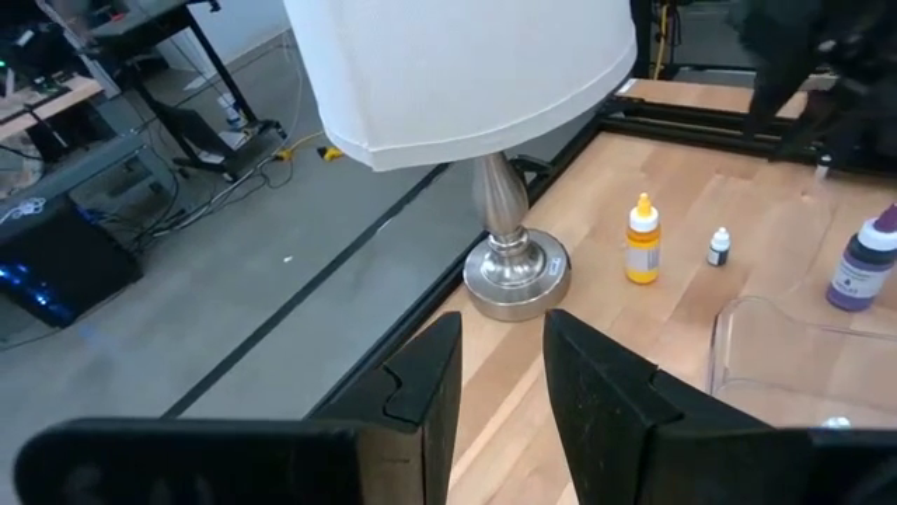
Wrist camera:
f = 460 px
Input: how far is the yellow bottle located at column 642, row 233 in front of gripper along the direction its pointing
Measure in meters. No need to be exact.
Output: 0.35 meters
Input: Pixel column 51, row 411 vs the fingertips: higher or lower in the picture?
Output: lower
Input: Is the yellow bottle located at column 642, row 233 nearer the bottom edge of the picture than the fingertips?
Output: no
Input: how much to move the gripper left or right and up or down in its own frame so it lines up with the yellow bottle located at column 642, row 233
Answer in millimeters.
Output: right: 184 millimeters, then down: 79 millimeters
